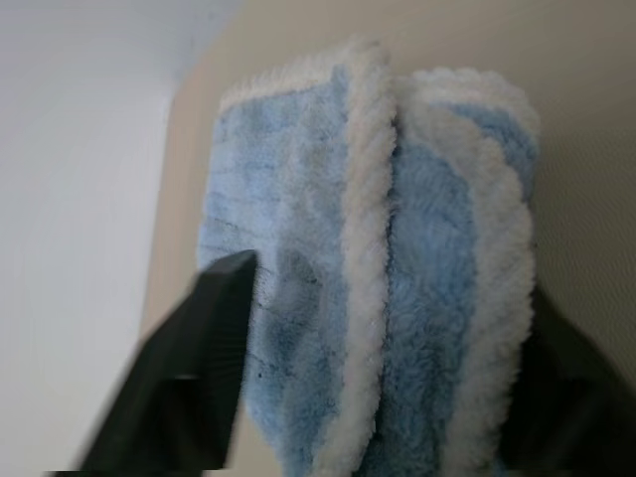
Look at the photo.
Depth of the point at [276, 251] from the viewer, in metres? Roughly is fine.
about 0.11 metres
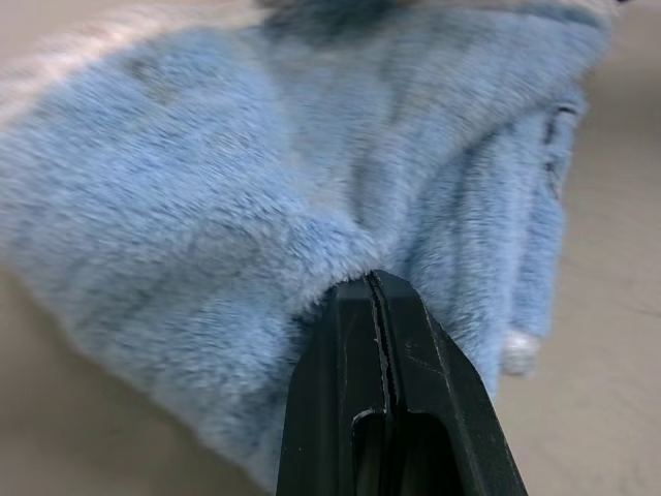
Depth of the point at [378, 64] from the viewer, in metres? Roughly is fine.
about 0.12 metres
